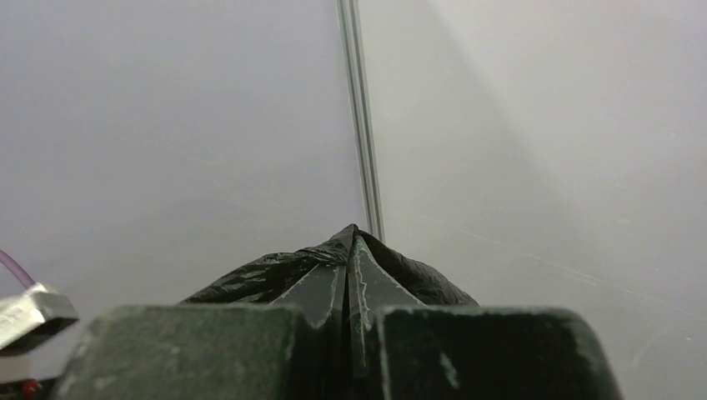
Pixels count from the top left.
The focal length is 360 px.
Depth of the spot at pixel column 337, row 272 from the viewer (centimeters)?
9.9

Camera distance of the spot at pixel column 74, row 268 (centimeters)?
55.8

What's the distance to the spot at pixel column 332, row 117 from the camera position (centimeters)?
78.3

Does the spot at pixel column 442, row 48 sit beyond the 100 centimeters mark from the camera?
No

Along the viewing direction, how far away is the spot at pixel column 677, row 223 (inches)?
17.3

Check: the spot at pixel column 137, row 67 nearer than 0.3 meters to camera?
No

